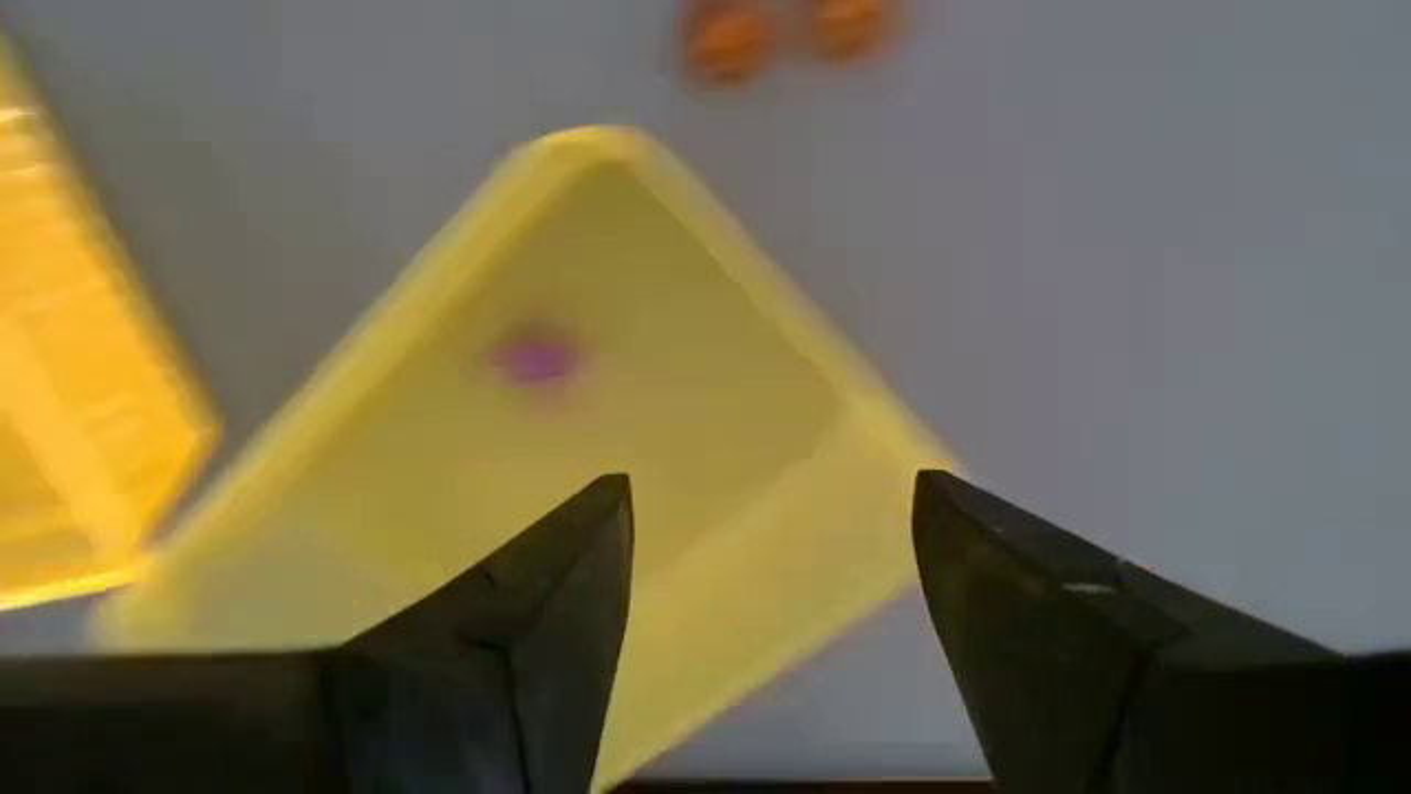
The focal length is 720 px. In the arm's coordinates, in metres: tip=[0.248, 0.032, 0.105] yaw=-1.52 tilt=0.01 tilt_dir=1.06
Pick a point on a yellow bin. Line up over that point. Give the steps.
Yellow bin: pixel (596, 420)
Going straight down, the gripper lands at: (742, 333)
Gap right in the picture: about -0.043 m
Gap up in the picture: about -0.028 m
Picture right, in the arm's axes = (cos(yaw), sin(yaw)) = (cos(-1.52), sin(-1.52)) = (0.051, -0.999)
Picture up, in the arm's axes = (-sin(yaw), cos(yaw)) = (0.999, 0.051)
Move = gap right * picture right + gap up * picture up = -0.043 * (0.051, -0.999) + (-0.028) * (0.999, 0.051) = (-0.030, 0.042) m
Goal = tip + move = (0.248, 0.032) + (-0.030, 0.042) = (0.218, 0.074) m
Distance to move = sqrt((-0.030)^2 + 0.042^2) = 0.052 m
Lined up to begin with (within 0.02 m)? 0.052 >= 0.02, so no
